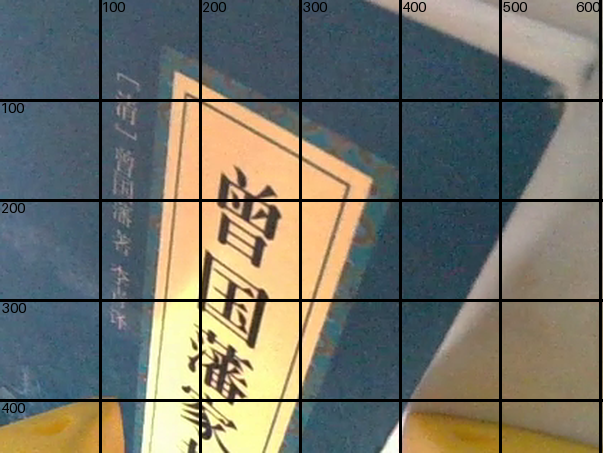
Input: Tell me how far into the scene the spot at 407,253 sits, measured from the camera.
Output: I'd estimate 7.1 centimeters.
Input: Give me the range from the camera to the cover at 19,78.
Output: About 10.0 centimeters from the camera.
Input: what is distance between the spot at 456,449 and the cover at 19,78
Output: Straight line: 9.5 centimeters.
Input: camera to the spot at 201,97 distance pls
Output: It's 7.9 centimeters away.
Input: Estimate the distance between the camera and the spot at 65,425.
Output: I'd say 7.8 centimeters.
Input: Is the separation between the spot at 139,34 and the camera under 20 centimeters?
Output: yes
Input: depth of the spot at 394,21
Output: It's 6.1 centimeters away.
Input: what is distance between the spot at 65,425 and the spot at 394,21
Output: My estimate is 6.9 centimeters.
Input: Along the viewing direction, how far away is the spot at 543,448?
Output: It's roughly 7.6 centimeters from the lens.
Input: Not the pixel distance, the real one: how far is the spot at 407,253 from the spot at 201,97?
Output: It's about 3.6 centimeters.
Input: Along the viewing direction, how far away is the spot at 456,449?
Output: The camera is 7.5 centimeters from the spot at 456,449.
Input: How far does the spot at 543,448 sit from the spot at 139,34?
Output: Roughly 7.9 centimeters.
